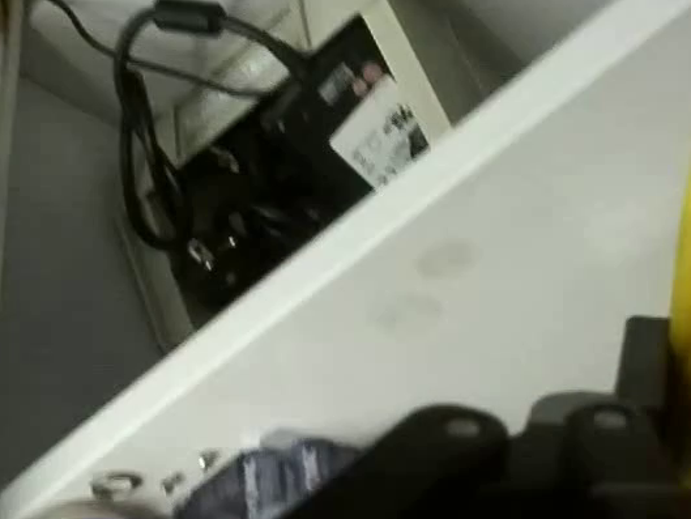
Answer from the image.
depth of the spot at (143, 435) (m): 0.337
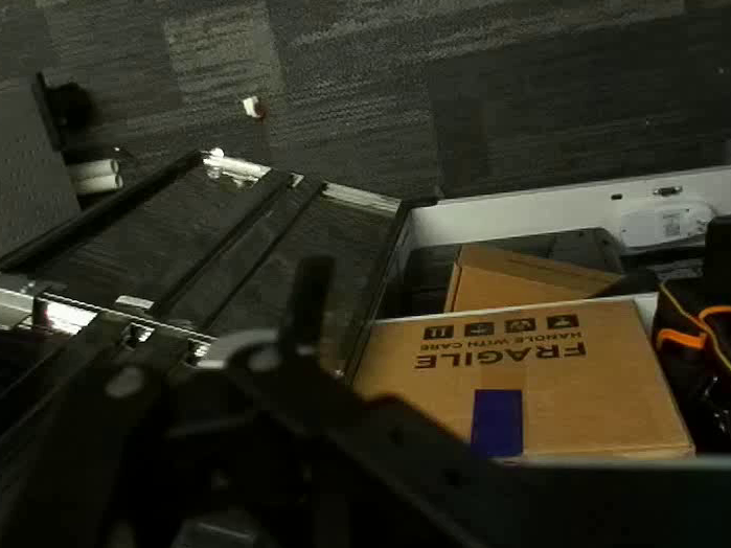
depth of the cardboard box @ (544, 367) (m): 0.870
